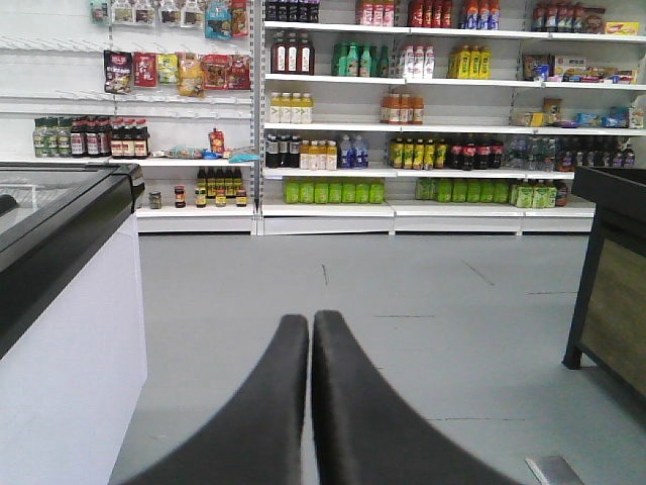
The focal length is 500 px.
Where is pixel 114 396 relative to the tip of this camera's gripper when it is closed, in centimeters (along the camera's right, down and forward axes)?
(-34.9, 27.7, 77.3)

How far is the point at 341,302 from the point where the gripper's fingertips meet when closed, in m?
2.207

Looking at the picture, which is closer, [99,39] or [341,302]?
[341,302]

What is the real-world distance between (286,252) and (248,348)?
107.5 cm

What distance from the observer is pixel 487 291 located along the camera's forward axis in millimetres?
2485

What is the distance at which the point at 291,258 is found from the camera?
2.831 m

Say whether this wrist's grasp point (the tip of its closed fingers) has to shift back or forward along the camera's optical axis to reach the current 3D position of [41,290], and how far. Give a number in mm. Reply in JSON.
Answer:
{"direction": "forward", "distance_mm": 459}

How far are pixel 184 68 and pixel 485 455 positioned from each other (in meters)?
2.738

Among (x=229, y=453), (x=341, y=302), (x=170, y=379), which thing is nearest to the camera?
(x=229, y=453)

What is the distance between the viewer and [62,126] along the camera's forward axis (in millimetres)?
3066

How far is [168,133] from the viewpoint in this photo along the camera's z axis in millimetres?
3352

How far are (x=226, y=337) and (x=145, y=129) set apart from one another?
1704 mm

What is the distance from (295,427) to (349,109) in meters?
3.461

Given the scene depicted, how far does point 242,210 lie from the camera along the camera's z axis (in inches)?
126.36

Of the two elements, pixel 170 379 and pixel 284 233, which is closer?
pixel 170 379

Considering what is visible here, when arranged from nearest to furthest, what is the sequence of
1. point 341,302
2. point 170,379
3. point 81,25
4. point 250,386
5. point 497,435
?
point 250,386, point 497,435, point 170,379, point 341,302, point 81,25

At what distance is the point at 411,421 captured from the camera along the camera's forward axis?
0.076m

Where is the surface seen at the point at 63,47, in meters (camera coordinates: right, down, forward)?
(-1.524, -1.075, 3.088)

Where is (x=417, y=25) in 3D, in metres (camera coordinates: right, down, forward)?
(0.650, -1.213, 3.087)

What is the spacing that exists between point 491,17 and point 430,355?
2229 millimetres

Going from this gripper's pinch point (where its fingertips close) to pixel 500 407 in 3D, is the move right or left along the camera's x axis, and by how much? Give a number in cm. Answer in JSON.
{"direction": "right", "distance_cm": 60.3}

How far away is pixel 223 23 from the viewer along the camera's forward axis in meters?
3.153

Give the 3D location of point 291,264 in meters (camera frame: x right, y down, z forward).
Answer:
(-0.112, 0.227, 2.744)

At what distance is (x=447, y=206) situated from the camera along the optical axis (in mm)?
3456

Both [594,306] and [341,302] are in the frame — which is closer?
[594,306]

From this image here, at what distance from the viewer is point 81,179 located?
0.937 metres

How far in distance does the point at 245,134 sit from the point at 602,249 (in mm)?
2341
